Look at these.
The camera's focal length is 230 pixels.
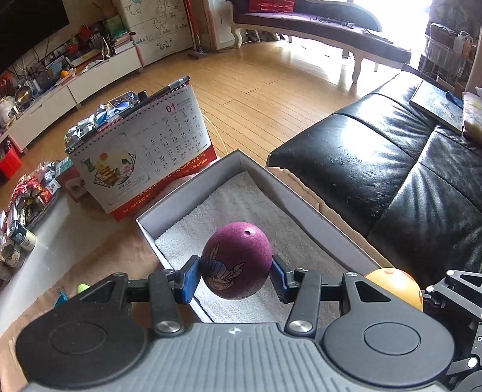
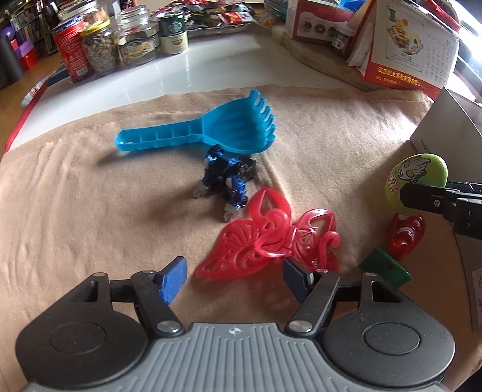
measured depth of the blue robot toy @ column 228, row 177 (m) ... 0.2
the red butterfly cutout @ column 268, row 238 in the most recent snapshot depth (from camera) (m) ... 0.2
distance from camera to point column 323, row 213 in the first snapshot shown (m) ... 0.4
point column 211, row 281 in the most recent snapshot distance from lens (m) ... 0.2
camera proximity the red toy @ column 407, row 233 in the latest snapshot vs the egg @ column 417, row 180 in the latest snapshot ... egg
